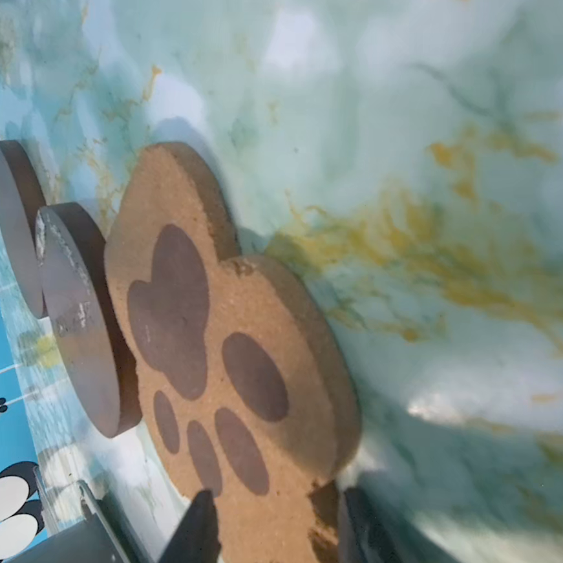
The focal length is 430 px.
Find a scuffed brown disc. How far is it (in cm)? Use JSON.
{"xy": [99, 361], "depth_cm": 19.3}
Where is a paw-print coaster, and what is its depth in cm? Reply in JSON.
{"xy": [241, 368], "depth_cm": 10.6}
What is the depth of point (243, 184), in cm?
9.9
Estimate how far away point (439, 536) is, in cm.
7.8
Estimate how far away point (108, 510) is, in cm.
31.4
